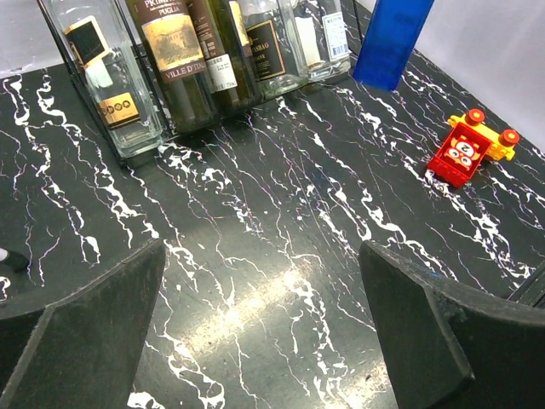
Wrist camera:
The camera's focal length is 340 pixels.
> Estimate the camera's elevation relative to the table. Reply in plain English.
The lens's height over the table is 0.410 m.
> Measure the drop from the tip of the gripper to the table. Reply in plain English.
The fingertips are 0.273 m off the table.
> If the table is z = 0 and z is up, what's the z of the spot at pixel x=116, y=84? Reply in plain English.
Relative to the table, the height of the spot at pixel x=116, y=84 is 0.105 m.
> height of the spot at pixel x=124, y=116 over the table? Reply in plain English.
The spot at pixel x=124, y=116 is 0.077 m above the table.
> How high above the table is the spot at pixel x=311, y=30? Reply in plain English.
The spot at pixel x=311, y=30 is 0.095 m above the table.
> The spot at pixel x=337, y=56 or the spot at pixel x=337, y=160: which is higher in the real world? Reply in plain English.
The one that's higher is the spot at pixel x=337, y=56.
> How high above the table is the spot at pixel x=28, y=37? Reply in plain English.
Measured up from the table, the spot at pixel x=28, y=37 is at 0.045 m.
